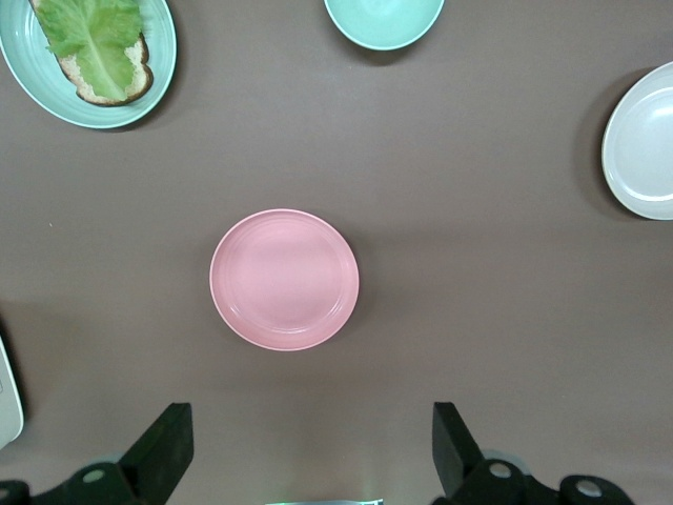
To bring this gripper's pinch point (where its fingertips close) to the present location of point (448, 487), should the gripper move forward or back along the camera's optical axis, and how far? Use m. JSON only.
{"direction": "back", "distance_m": 0.039}

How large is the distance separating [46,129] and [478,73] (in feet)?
1.78

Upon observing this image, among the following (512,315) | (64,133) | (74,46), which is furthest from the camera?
(512,315)

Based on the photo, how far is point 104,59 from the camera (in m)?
0.46

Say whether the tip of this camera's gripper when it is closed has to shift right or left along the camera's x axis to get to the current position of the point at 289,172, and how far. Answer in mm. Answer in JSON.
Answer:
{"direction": "left", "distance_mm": 54}

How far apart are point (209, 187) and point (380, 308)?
282 millimetres

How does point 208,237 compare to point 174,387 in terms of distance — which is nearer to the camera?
point 208,237

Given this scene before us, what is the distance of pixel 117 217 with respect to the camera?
1.758ft

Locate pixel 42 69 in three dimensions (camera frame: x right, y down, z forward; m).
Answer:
(-0.353, -0.222, 0.481)

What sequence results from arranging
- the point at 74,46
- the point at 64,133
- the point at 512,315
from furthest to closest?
the point at 512,315
the point at 64,133
the point at 74,46

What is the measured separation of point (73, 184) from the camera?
1.719 feet

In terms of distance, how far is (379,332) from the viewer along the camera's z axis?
0.58 meters

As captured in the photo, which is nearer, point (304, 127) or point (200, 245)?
point (304, 127)

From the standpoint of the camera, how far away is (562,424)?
0.63 m

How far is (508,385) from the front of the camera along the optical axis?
0.61 m

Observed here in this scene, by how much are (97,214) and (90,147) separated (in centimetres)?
8.5

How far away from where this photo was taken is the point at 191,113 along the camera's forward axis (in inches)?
19.90

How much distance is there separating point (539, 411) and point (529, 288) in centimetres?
20.3

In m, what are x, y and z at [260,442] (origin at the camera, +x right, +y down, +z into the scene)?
(-0.123, 0.286, 0.626)

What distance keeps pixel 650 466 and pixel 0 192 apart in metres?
1.03

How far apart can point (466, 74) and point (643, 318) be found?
0.43 metres

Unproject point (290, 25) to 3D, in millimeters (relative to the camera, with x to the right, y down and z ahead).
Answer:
(-59, -276, 483)

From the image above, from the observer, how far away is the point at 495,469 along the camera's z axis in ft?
0.34

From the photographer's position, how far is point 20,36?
474mm

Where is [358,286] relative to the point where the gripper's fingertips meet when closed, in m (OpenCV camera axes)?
(0.034, -0.023, 0.377)

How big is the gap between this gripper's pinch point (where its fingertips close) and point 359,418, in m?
0.49

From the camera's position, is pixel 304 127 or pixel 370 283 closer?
pixel 304 127
